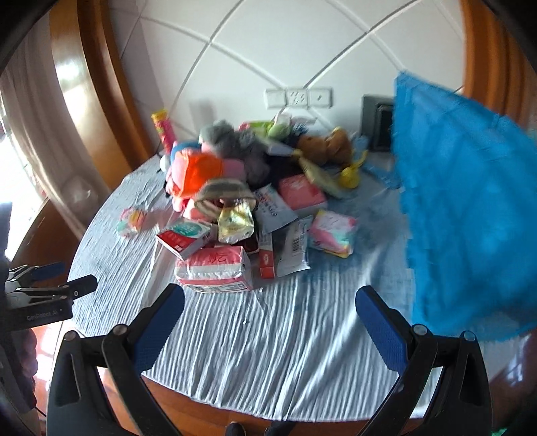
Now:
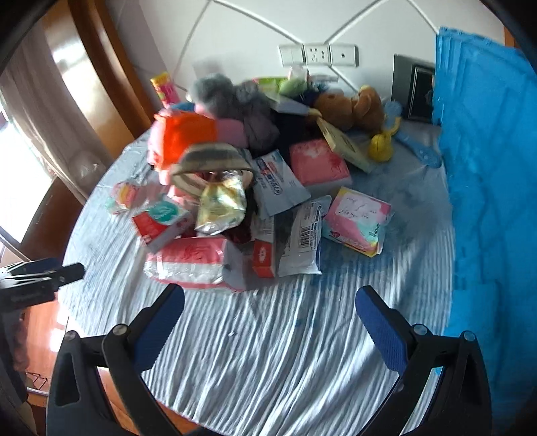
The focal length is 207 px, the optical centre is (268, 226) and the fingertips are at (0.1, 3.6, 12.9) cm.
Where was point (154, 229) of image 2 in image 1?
[183, 241]
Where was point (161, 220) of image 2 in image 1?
[188, 235]
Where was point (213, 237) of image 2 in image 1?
[232, 245]
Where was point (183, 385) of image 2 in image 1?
[205, 372]
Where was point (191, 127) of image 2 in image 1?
[206, 164]
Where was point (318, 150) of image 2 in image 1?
[301, 183]
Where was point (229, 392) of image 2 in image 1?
[247, 370]
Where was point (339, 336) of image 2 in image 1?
[328, 315]
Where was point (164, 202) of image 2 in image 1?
[185, 222]
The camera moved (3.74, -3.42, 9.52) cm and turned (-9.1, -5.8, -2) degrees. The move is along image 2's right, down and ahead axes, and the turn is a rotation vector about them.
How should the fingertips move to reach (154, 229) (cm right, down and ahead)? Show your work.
Same point in image 1: (183, 241)
Lens distortion: too large to triangulate
Estimated depth ≈ 22.4 cm
Right of the camera ≈ -13.9 cm
Down from the camera ≈ 0.3 cm
Offset = (right, down, depth) - fingertips = (-13.9, 0.3, 22.4) - (0.1, 3.6, 12.9) = (-14.0, -3.3, 9.5) cm
If I closed now, would that point be between the fingertips? no
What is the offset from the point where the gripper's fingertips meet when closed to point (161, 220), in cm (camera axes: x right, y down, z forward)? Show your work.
Same point in image 1: (188, 235)
Lens distortion: too large to triangulate
Estimated depth ≈ 23.3 cm
Right of the camera ≈ -13.4 cm
Down from the camera ≈ -0.8 cm
Offset = (right, down, depth) - fingertips = (-13.4, -0.8, 23.3) - (0.1, 3.6, 12.9) = (-13.5, -4.4, 10.4) cm
If I closed now, would that point be between the fingertips? no
